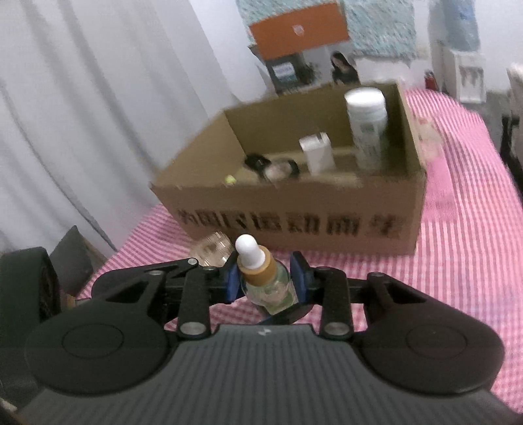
The span of the white charger at (315, 151) from edge to edge is 43 millimeters.
The vector from the gold-lidded jar at (212, 250) to the white charger at (315, 151) has a length of 204 millimeters.
Between the tall white jar at (366, 124) and the open cardboard box at (294, 222), the greater distance from the camera belongs to the tall white jar.
The camera depth at the white charger at (315, 151) is 353 millimeters.
